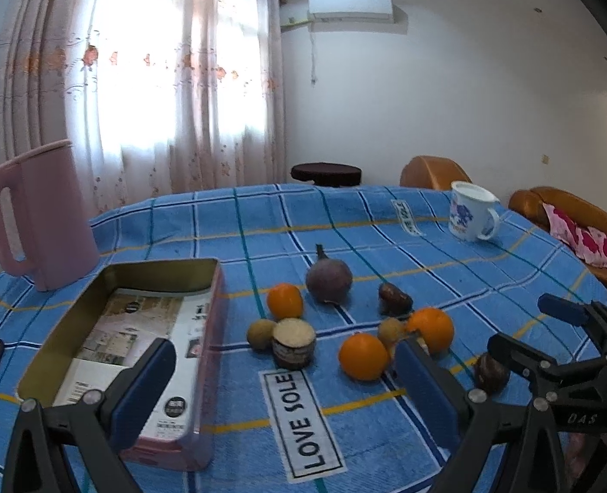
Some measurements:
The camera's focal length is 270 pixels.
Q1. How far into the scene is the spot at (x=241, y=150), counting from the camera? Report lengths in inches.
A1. 72.8 in

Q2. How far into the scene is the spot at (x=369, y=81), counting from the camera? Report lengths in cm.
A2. 213.5 cm

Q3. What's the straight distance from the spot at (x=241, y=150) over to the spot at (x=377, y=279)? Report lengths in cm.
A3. 179.8 cm

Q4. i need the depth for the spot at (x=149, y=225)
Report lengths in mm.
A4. 402 mm

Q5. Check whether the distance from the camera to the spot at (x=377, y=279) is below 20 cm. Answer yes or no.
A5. No

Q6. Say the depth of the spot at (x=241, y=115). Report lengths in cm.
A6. 181.8 cm

